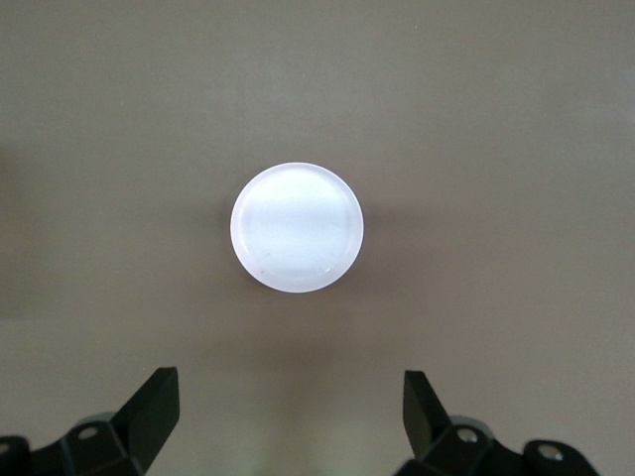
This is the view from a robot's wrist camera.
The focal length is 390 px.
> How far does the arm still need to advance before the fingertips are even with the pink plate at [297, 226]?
~390mm
